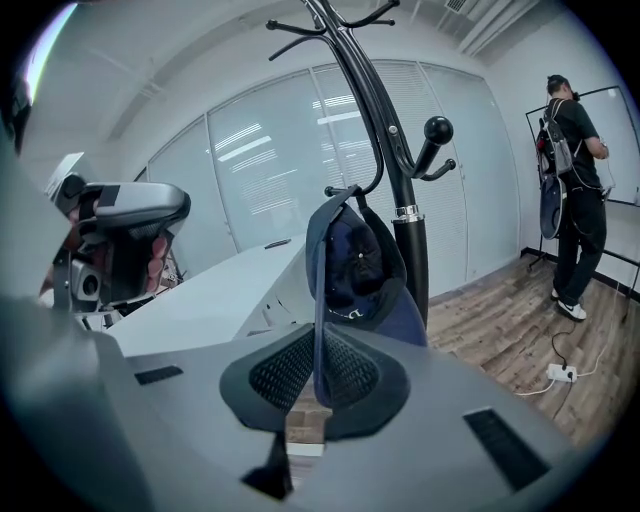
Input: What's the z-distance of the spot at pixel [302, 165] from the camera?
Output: approx. 1044mm
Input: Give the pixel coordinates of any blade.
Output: blade not found
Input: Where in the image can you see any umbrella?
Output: not in this picture
